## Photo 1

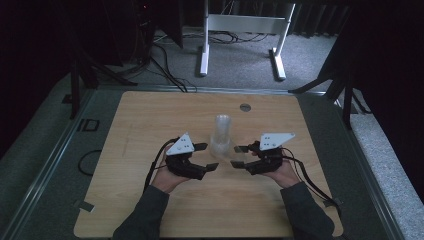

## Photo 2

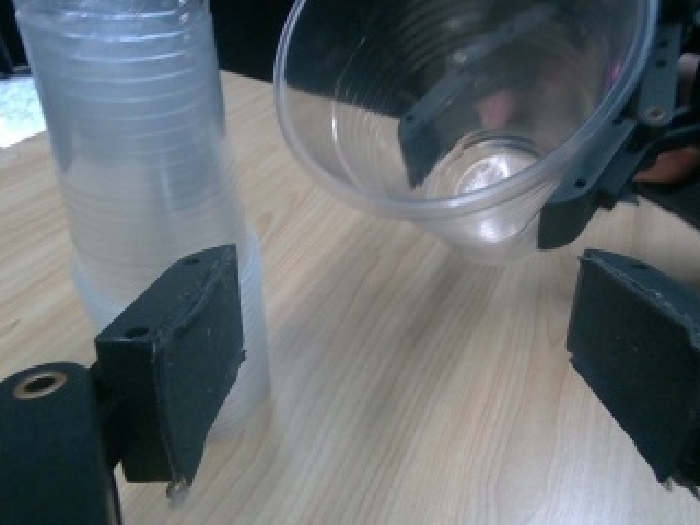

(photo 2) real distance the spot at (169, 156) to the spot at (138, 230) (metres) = 0.03
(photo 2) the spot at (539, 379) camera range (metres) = 0.27
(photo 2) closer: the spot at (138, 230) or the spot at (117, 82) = spot at (117, 82)
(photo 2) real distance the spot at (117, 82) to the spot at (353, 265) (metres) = 0.22
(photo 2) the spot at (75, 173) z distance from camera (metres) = 0.14
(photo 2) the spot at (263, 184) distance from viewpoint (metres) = 0.41
